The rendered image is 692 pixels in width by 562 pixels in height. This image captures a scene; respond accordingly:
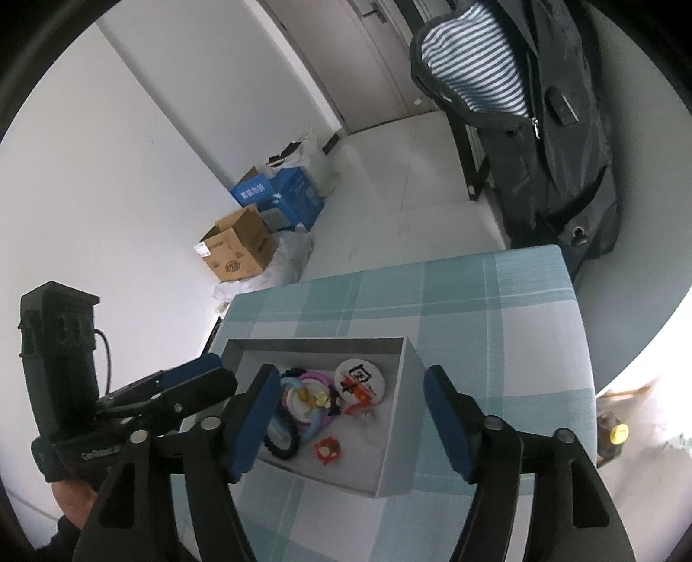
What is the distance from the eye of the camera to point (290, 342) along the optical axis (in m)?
0.204

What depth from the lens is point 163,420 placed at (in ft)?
0.319

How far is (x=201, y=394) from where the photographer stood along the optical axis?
0.394 ft

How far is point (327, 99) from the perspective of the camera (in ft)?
5.905

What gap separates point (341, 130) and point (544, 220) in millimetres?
2324

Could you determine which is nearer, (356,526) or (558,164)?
(356,526)

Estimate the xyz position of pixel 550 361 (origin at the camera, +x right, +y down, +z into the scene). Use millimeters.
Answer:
(143, 45, 151)

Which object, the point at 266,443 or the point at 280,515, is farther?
the point at 266,443

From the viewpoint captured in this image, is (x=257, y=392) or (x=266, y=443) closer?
(x=257, y=392)

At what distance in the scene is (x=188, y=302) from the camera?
95.5cm

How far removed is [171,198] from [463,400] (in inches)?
47.71

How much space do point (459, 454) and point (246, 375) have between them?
232 mm

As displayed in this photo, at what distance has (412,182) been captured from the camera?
45.27 inches

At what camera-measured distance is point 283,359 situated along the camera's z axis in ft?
0.801

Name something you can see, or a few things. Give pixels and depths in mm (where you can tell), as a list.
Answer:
- cardboard box (238, 250): 906 mm
- blue box (281, 199): 1120 mm
- round white badge (358, 381): 199 mm
- shallow grey tray (399, 437): 130 mm
- teal plaid cloth (497, 324): 191 mm
- black coiled hair tie (281, 445)

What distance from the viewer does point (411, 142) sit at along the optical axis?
1.456 meters

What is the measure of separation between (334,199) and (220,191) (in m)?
0.607

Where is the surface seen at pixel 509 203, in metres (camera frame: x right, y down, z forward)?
(0.195, -0.121, 0.278)
